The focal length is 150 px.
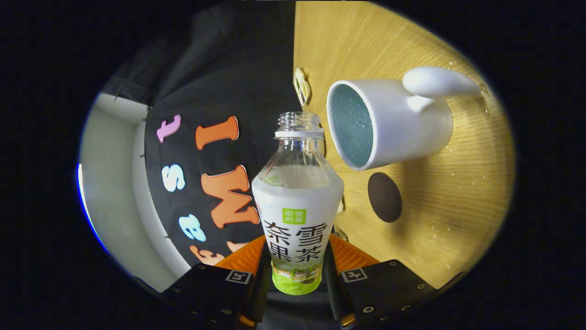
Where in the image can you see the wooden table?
(440, 220)

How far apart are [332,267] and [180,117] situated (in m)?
1.214

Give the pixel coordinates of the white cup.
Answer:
[398,123]

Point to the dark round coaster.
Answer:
(385, 196)

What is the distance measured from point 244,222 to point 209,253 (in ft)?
1.504

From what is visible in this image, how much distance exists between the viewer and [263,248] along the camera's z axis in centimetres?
11.0

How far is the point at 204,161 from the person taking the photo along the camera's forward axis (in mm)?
741

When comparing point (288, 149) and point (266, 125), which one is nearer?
point (288, 149)

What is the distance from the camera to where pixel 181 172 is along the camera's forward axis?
29.51 inches

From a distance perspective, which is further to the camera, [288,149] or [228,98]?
[228,98]

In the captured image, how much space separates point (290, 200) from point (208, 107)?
1.001 m

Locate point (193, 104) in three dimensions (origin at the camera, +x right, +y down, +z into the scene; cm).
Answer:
(-72.0, -53.1, 75.6)

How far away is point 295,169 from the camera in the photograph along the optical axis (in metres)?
0.083

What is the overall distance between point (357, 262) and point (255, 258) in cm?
7.5

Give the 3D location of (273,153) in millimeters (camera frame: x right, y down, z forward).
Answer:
(-120, -101, 739)

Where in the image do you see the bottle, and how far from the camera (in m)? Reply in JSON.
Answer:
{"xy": [297, 215], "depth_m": 0.078}

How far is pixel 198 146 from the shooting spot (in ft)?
2.444

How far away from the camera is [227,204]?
732 mm

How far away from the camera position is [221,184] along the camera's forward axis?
2.398 feet

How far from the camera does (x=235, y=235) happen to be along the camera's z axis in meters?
0.736
